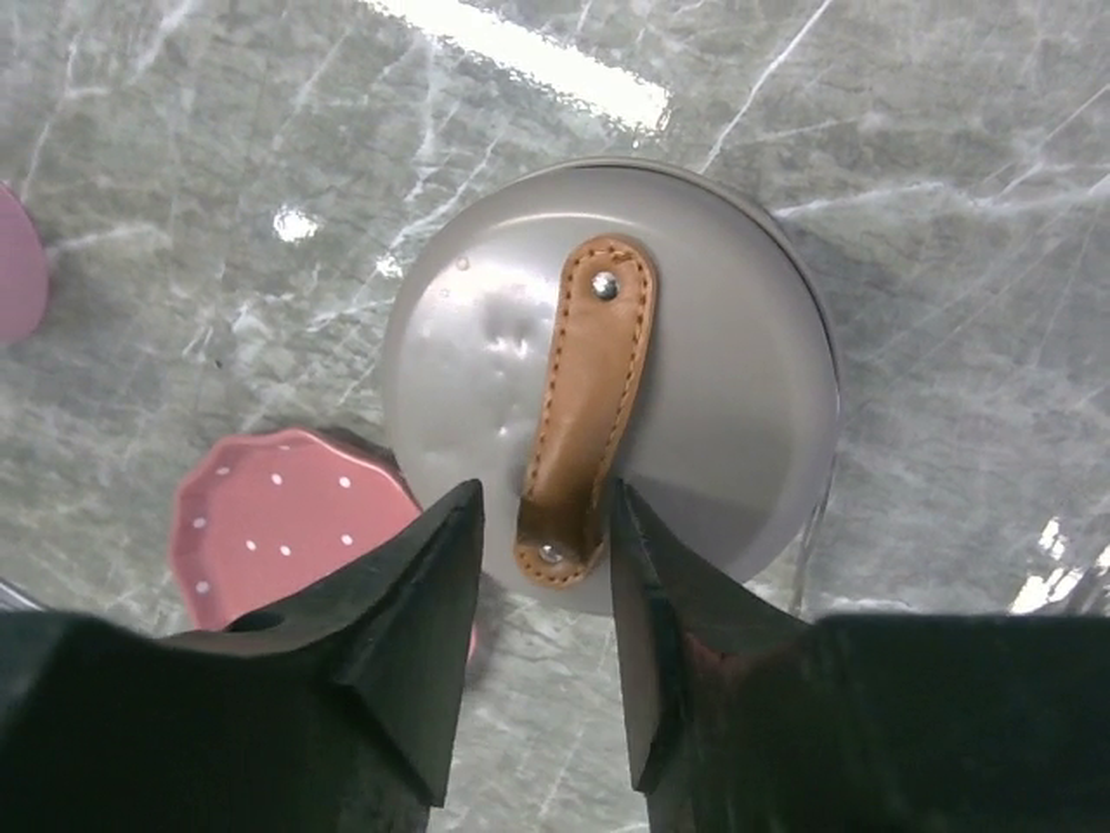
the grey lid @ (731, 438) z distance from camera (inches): 6
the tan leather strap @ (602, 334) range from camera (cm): 14
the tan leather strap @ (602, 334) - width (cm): 2
